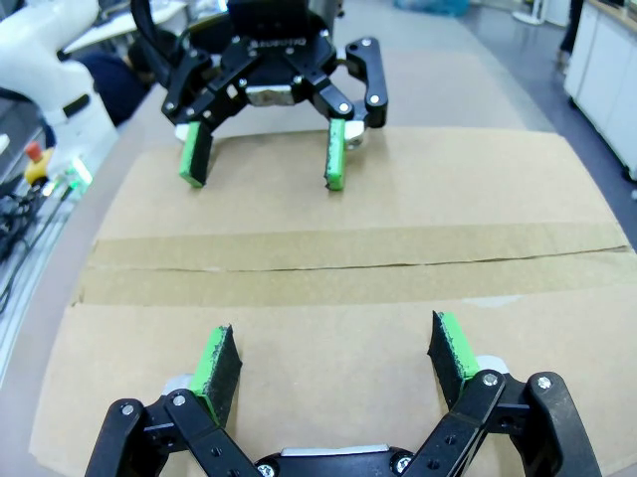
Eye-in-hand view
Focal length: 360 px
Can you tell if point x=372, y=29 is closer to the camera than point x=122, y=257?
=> no
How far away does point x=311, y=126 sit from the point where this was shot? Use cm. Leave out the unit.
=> 44.6
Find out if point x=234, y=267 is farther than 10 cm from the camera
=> yes
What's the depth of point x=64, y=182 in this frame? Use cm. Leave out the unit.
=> 55.4
